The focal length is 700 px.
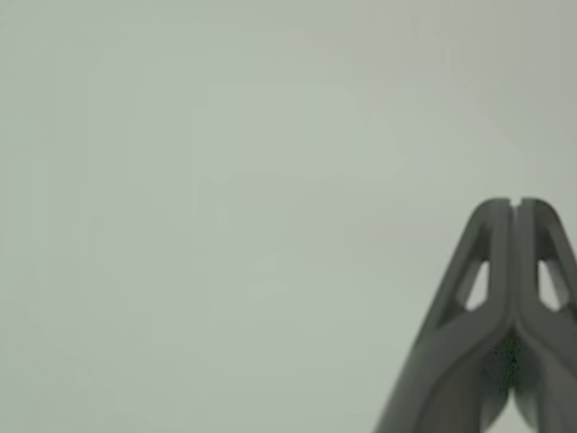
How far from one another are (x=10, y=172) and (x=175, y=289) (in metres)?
0.198

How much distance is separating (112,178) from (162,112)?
97mm

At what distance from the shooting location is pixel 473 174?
688mm

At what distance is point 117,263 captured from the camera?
0.839 metres

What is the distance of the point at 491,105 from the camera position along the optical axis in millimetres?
645

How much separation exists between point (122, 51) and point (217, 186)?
0.156 m

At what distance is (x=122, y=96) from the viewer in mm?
730

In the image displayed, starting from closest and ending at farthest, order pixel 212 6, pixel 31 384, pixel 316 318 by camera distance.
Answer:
pixel 212 6, pixel 316 318, pixel 31 384

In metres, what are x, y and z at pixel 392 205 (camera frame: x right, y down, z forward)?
(0.105, -0.012, 0.728)

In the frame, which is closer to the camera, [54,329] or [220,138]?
[220,138]

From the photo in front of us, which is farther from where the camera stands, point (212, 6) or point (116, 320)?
point (116, 320)

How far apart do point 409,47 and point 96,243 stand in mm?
401

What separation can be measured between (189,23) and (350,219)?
0.801 feet

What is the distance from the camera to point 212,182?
0.760m

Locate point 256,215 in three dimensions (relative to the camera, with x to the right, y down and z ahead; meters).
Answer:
(-0.031, -0.003, 0.769)

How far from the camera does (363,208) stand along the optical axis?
73.8cm

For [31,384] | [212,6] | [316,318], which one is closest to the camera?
[212,6]

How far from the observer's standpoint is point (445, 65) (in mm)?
635

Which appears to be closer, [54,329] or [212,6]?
[212,6]

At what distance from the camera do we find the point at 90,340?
90.8 centimetres

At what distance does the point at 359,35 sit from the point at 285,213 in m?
0.212

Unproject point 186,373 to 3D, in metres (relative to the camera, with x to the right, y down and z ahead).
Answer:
(-0.113, 0.185, 0.910)

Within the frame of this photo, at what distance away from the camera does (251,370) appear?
890mm
